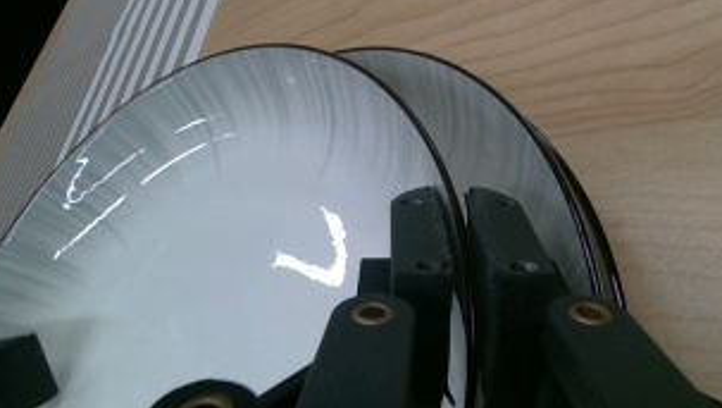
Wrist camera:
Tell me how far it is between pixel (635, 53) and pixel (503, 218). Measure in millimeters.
84 millimeters
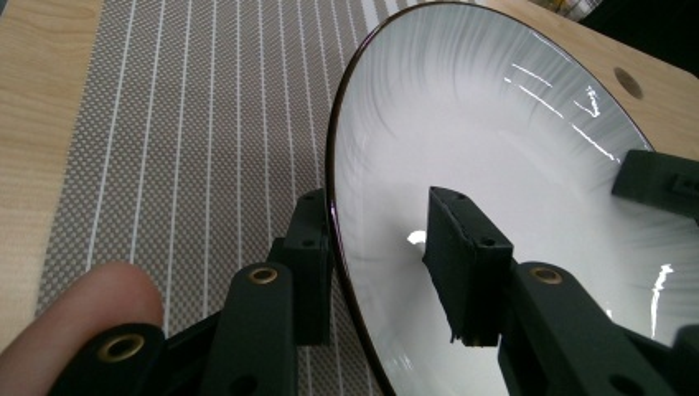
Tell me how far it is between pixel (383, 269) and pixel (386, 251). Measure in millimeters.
6 millimeters
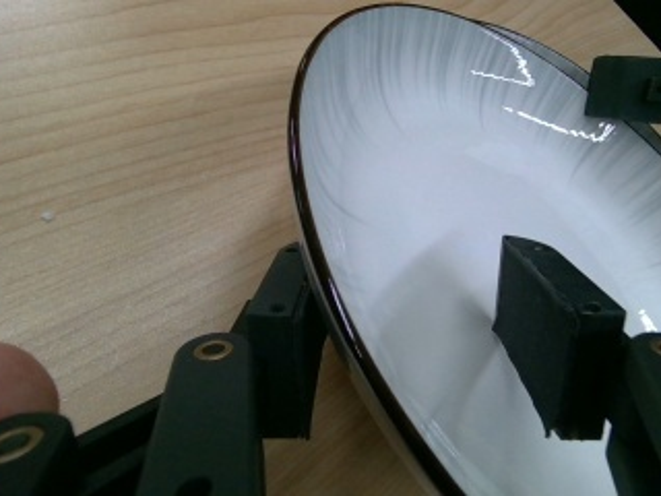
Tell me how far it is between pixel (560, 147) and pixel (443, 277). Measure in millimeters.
97 millimeters
